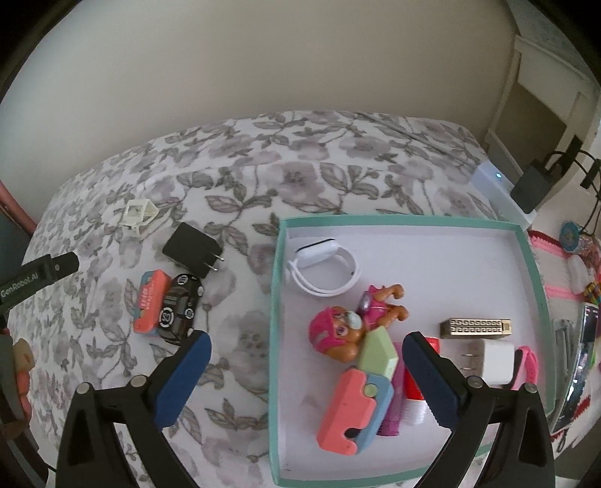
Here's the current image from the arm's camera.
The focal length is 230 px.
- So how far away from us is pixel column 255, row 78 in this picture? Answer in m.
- 0.325m.
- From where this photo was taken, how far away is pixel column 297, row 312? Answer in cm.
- 19.9cm.
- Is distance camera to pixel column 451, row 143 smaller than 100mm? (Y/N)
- N.
